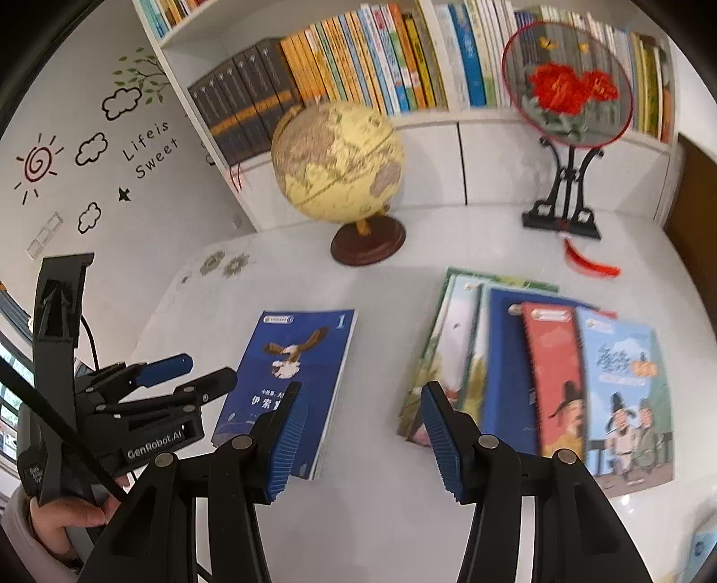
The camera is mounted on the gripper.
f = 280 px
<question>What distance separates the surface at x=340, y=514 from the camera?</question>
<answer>That's 236 millimetres.</answer>
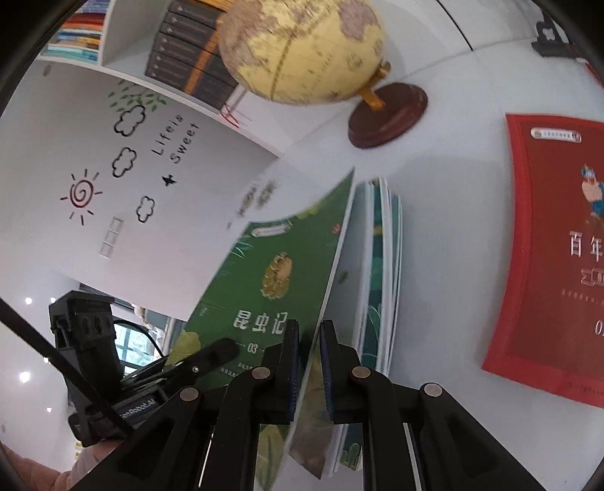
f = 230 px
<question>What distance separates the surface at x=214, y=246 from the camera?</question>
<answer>That's 1524 millimetres.</answer>
